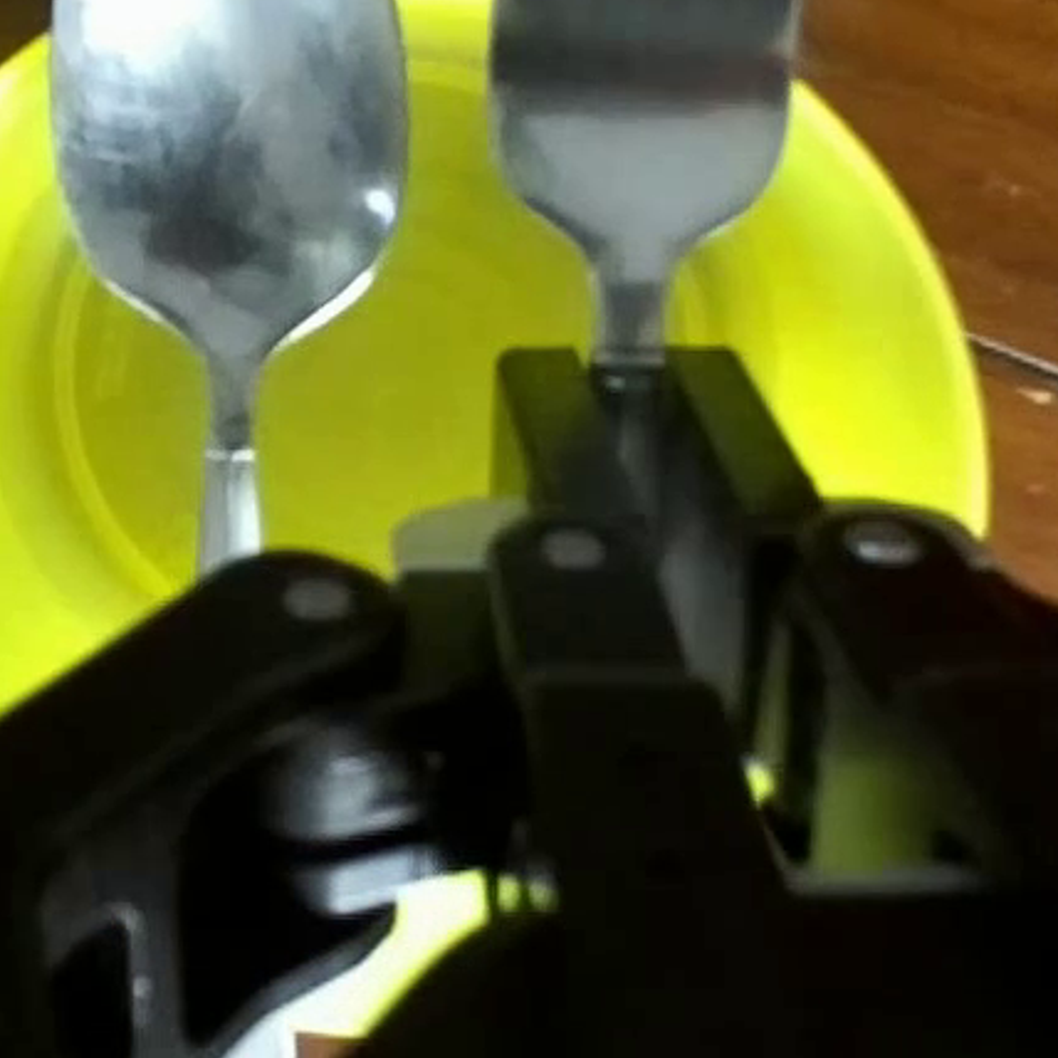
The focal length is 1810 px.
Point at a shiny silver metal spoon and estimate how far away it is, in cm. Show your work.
Pixel: (228, 75)
Edge pixels: (59, 173), (407, 159)
Size in the image = √((407 − 59)² + (173 − 159)²) = 348 px
Real size ≈ 3.2 cm
Depth = focal length × real size / size in the image = 1810 × 3.2 / 348 = 16.6 cm
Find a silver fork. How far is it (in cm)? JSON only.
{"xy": [636, 50], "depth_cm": 16.4}
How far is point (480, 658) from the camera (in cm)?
12.2
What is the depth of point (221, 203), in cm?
16.5
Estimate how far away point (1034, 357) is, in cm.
22.9
